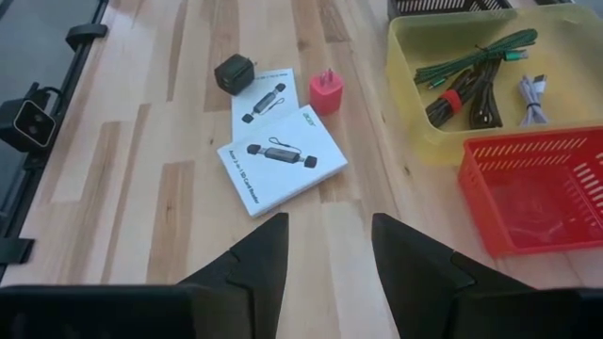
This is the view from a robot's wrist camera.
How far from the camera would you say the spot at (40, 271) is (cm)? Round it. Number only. 30
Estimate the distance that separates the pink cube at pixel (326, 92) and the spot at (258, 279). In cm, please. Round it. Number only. 32
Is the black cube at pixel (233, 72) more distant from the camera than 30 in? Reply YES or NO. NO
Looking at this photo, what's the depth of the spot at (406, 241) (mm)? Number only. 81
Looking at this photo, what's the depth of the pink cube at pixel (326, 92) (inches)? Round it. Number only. 14
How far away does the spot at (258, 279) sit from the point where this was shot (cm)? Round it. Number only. 6
